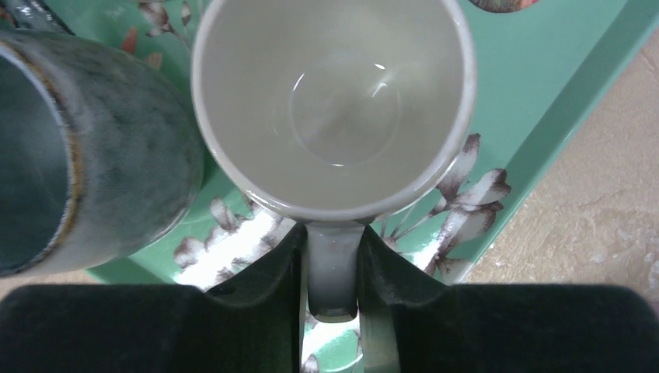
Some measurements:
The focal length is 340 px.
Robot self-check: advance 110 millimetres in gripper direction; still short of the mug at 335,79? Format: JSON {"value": false}
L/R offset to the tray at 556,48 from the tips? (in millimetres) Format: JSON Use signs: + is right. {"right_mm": 110}
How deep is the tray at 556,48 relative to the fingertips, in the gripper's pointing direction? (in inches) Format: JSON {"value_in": 3.0}
